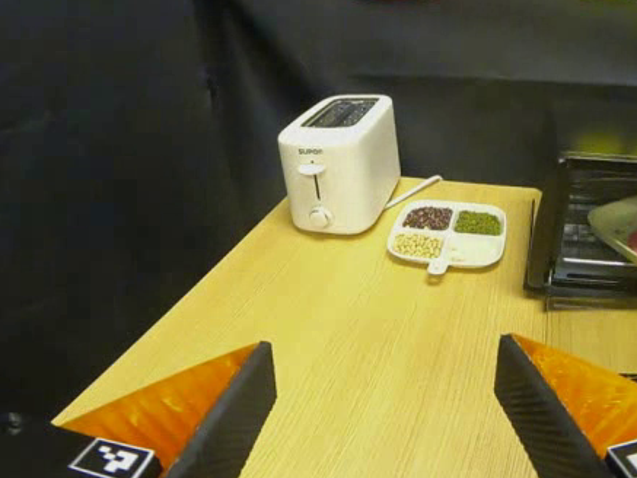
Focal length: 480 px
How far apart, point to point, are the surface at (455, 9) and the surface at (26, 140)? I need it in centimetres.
In the real scene, the surface at (455, 9) and the surface at (26, 140) are separated by 69.7 cm, point to point.
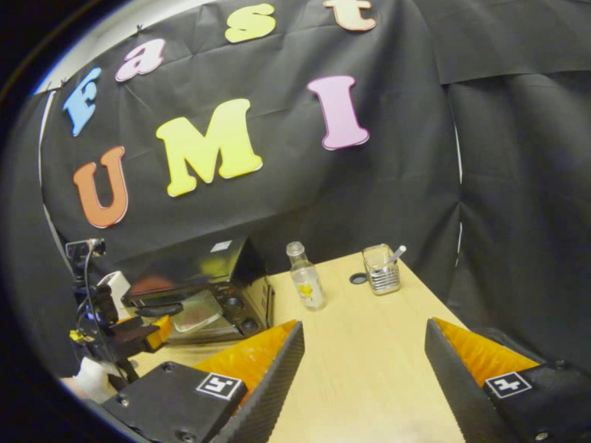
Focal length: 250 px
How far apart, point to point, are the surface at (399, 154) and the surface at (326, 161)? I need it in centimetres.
In the real scene, the surface at (399, 154) and the surface at (326, 161) are separated by 27.7 cm, point to point.
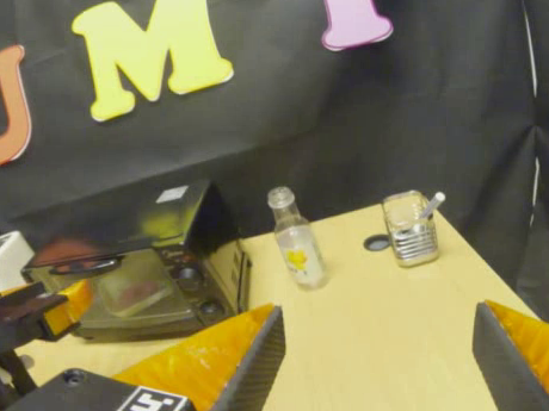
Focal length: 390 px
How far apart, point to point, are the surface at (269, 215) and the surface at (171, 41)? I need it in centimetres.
In the real scene, the surface at (269, 215) and the surface at (171, 41) are separated by 51.0 cm, point to point.
